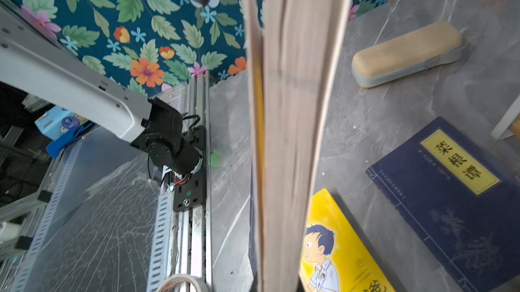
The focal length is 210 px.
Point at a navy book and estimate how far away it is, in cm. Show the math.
Pixel: (484, 222)
Opposite edges: (423, 241), (508, 172)
Size in pixels = sqrt((508 - 423)**2 + (241 - 172)**2) = 109 px
Real size ~ 13.2 cm
Distance from the camera = focal length * real size / size in pixels = 210 * 13.2 / 109 = 25.4 cm
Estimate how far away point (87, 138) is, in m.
0.681
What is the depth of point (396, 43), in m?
0.388
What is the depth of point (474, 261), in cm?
24.2
